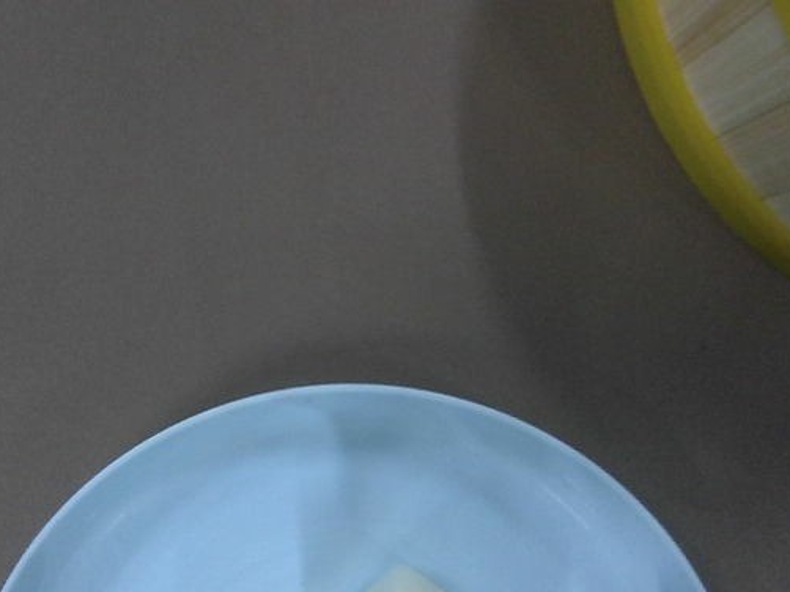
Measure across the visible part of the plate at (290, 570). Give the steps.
Real size ≈ 15.4 cm
Opposite edges: (14, 570), (691, 570)
Size in the image = 691 − 14 = 677 px
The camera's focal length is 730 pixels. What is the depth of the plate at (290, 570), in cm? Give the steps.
Depth = focal length × real size ÷ size in the image = 730 × 15.4 ÷ 677 = 16.6 cm
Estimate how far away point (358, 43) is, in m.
0.18
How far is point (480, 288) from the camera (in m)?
0.18
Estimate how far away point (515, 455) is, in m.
0.17
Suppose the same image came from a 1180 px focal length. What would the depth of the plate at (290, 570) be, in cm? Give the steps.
Depth = focal length × real size ÷ size in the image = 1180 × 15.4 ÷ 677 = 26.8 cm
